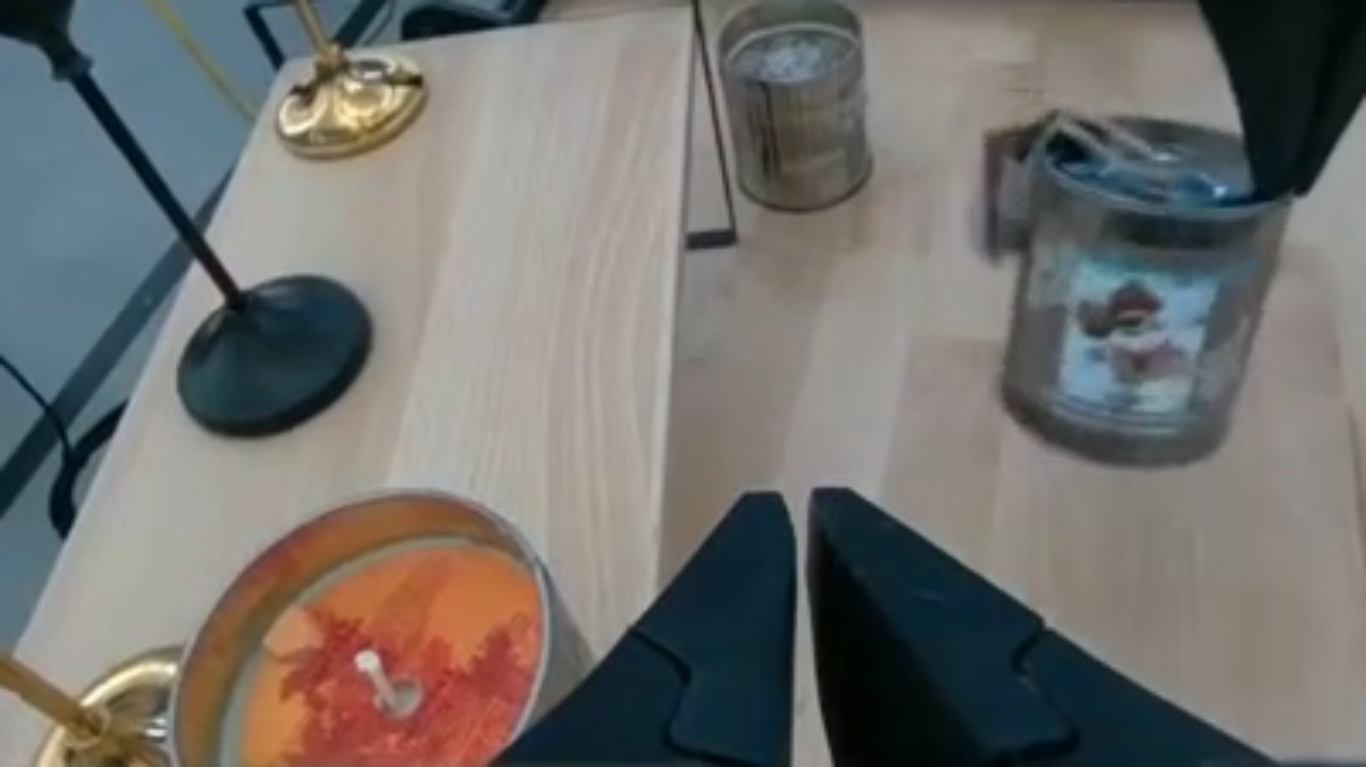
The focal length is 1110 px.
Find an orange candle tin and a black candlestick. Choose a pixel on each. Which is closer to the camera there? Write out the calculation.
Orange candle tin: at (383, 652), depth: about 21.7 cm
Black candlestick: at (277, 352), depth: about 37.3 cm
Compare the depths: 21.7 < 37.3
Closer: orange candle tin
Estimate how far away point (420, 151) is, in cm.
45.2
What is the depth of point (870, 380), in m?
0.528
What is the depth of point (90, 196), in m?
2.223
